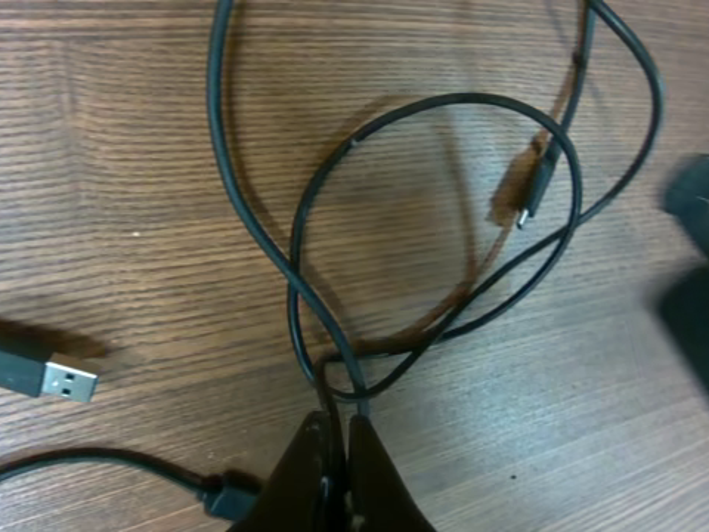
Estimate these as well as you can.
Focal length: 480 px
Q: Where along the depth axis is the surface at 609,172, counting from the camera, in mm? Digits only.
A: 219
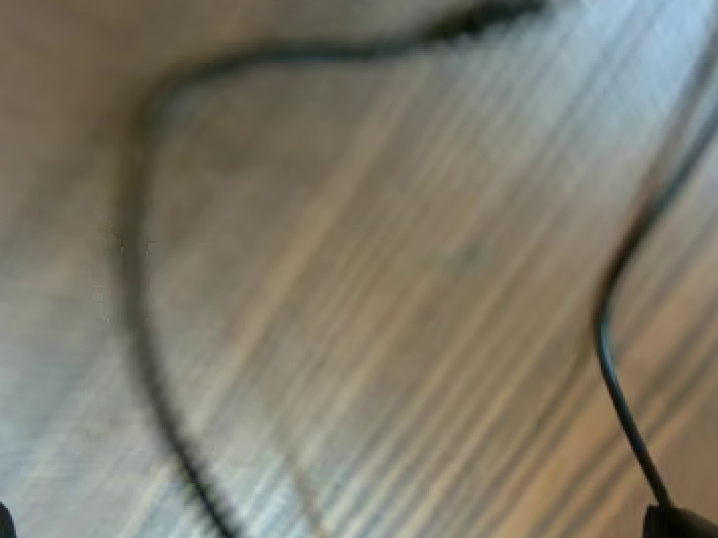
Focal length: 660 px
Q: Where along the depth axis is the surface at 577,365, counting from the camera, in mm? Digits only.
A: 191
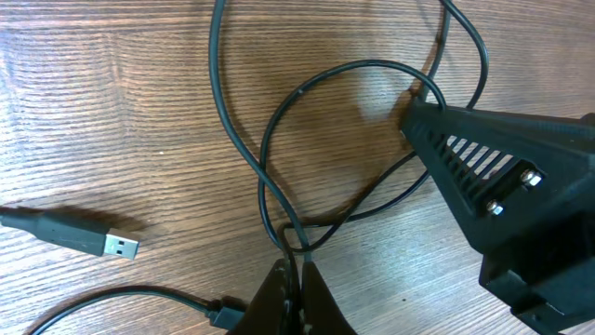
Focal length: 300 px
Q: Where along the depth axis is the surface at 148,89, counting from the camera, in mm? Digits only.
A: 133
